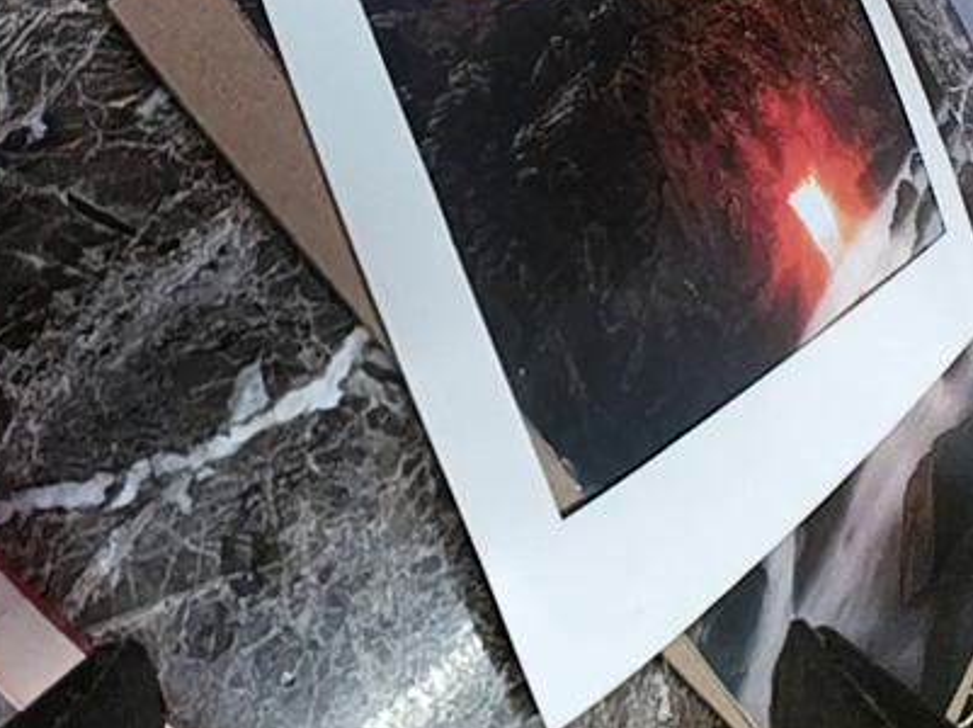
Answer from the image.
Q: how far are the fingertips from the orange glow seen at <814, 207> (mm)?
238 millimeters
